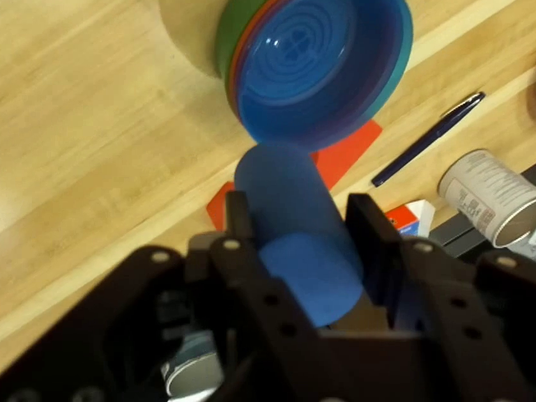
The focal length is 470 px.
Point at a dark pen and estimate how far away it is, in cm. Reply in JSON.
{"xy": [428, 139], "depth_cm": 48.5}
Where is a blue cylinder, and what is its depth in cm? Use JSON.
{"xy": [296, 198], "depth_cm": 15.6}
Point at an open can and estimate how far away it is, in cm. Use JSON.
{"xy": [491, 198], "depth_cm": 51.4}
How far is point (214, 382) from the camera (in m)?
0.461
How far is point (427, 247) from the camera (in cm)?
12.6
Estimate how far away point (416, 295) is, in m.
0.106
